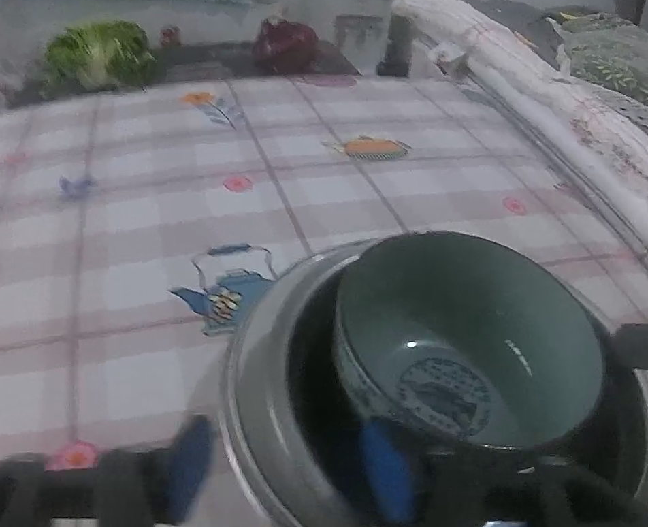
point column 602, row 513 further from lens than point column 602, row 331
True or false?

false

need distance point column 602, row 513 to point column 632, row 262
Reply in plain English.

Point column 602, row 513 and point column 632, row 262 are 0.366 m apart.

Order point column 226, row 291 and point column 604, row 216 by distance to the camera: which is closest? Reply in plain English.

When point column 226, row 291 and point column 604, row 216 are compared by distance to the camera, the closer is point column 226, row 291.

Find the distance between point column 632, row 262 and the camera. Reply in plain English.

Point column 632, row 262 appears at a camera distance of 0.370 m.

